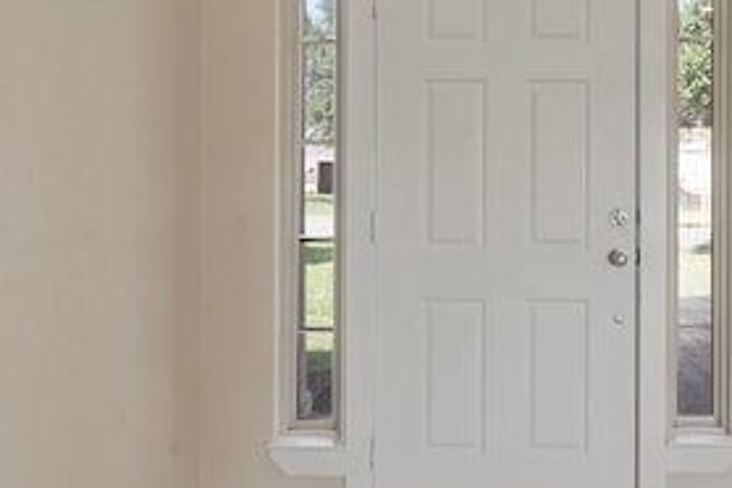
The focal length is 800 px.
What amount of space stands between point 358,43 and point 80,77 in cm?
104

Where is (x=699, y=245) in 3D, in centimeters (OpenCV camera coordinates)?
(127, 1, 289)

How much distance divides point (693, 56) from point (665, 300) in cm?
93

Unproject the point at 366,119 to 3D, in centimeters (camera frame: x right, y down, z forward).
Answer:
(1, -46, 291)

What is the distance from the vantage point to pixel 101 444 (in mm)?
2395

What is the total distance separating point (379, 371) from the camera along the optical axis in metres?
3.01

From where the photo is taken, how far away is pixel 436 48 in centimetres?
285

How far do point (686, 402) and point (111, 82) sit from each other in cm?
226

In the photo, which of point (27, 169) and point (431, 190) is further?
point (431, 190)

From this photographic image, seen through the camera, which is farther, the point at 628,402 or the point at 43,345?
the point at 628,402

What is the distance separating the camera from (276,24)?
2.95 metres

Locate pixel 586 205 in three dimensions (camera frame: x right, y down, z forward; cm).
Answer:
(80, -14, 281)

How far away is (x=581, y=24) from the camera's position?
2.74 meters

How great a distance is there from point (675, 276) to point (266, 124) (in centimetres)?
162

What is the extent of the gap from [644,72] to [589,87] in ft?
0.67

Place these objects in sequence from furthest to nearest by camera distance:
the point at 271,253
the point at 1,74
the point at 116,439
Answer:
the point at 271,253
the point at 116,439
the point at 1,74

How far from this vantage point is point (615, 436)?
2866mm

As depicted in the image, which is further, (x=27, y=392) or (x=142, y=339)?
(x=142, y=339)

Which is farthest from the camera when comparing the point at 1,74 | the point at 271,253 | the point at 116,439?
the point at 271,253

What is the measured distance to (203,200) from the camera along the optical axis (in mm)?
3032

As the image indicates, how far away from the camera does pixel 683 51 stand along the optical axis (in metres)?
2.83

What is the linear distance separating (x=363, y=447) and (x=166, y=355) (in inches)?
30.4

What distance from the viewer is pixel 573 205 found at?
2820mm
